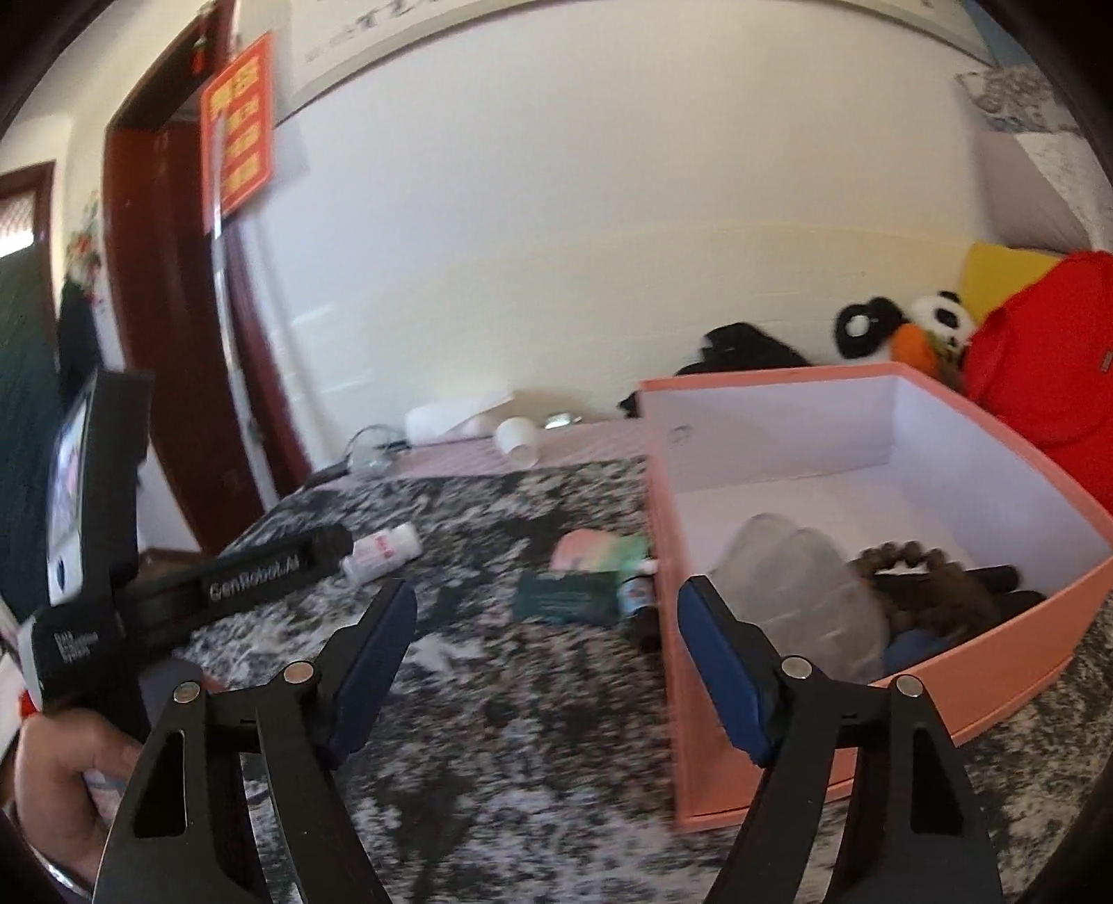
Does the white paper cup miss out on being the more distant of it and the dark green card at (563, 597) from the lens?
no
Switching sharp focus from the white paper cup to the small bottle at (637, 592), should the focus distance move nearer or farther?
nearer
